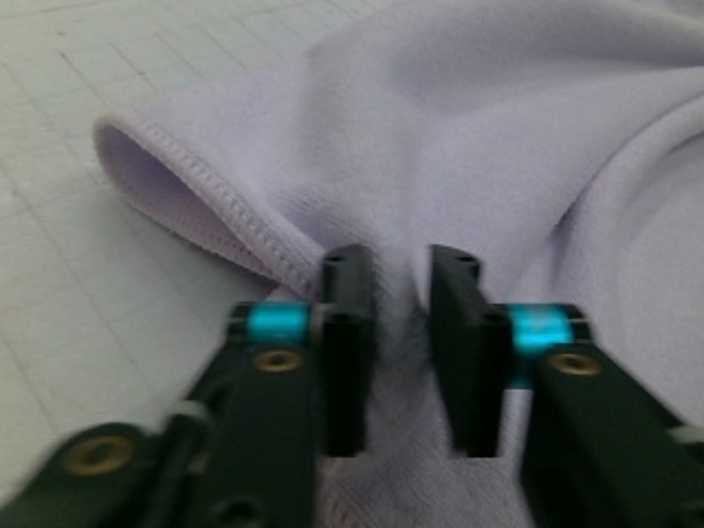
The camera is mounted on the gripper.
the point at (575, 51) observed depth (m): 0.209
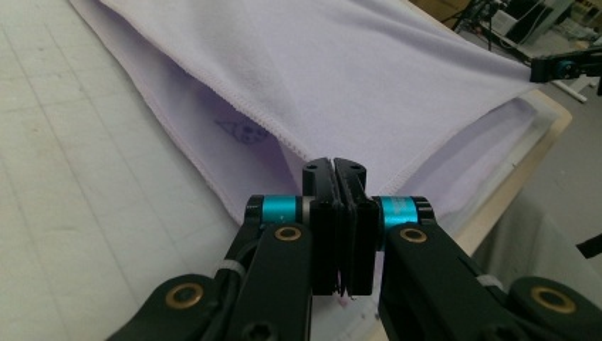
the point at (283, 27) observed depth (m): 0.274
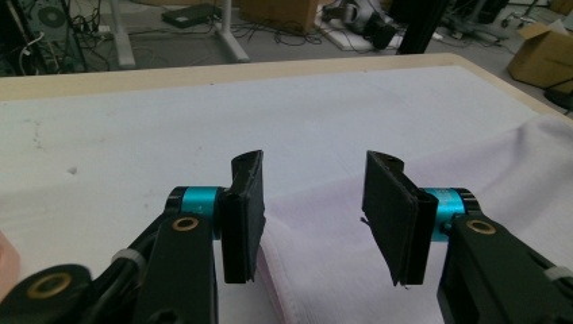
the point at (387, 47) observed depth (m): 2.211
